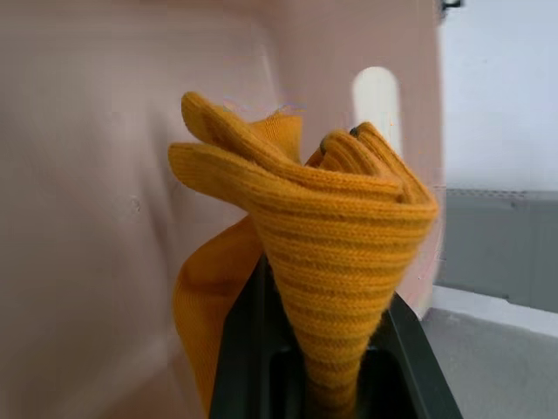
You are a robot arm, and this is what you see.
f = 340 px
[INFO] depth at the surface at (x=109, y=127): 0.130 meters.
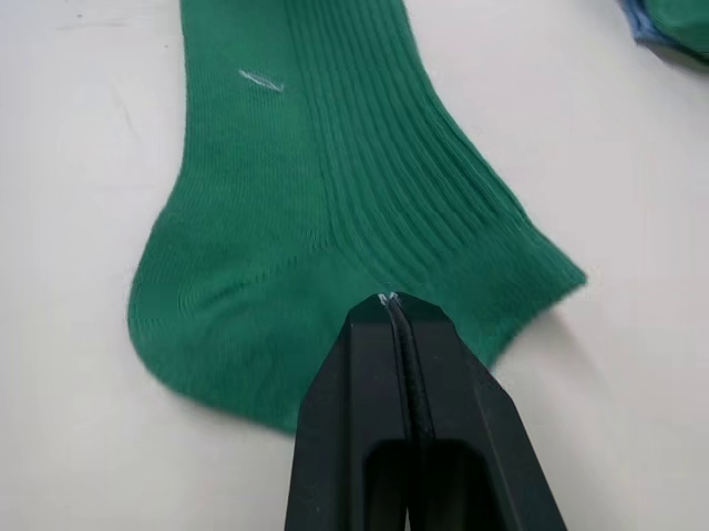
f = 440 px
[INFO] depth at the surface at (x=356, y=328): 0.075 meters.
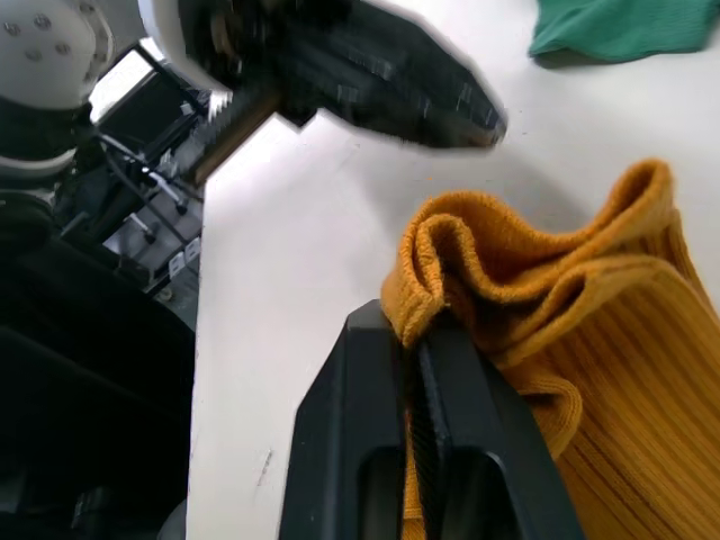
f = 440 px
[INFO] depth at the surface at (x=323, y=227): 0.240 meters.
